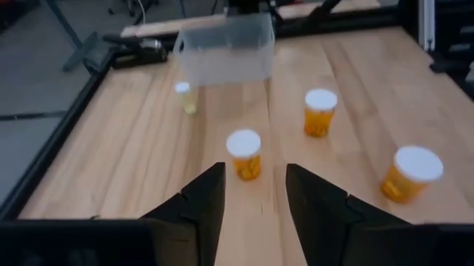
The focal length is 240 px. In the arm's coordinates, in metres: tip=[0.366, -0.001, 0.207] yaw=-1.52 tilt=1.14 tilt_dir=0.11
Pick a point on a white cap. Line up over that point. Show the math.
White cap: at (418, 163)
Spot straight below the gripper: below the image
Error right in the image ≈ 0.171 m
Error up in the image ≈ 0.100 m
Image right, in the arm's axes = (cos(yaw), sin(yaw)) = (cos(-1.52), sin(-1.52)) = (0.051, -0.999)
Image up, in the arm's axes = (-sin(yaw), cos(yaw)) = (0.999, 0.051)
Move = error right · image right + error up · image up = 0.171 · (0.051, -0.999) + 0.100 · (0.999, 0.051) = (0.109, -0.166) m
New position = tip + move = (0.366, -0.001) + (0.109, -0.166) = (0.475, -0.167) m
Distance to move = √(0.109² + (-0.166)²) = 0.199 m
Already lined up (within 0.02 m)? 0.199 ≥ 0.02, so no
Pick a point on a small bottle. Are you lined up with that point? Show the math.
Small bottle: at (187, 92)
Spot straight below the gripper: below the image
Error right in the image ≈ -0.120 m
Error up in the image ≈ 0.283 m
Image right, in the arm's axes = (cos(yaw), sin(yaw)) = (cos(-1.52), sin(-1.52)) = (0.051, -0.999)
Image up, in the arm's axes = (-sin(yaw), cos(yaw)) = (0.999, 0.051)
Move = error right · image right + error up · image up = -0.120 · (0.051, -0.999) + 0.283 · (0.999, 0.051) = (0.277, 0.134) m
New position = tip + move = (0.366, -0.001) + (0.277, 0.134) = (0.643, 0.133) m
Distance to move = √(0.277² + 0.134²) = 0.308 m
Lined up (within 0.02 m)? 0.308 ≥ 0.02, so no
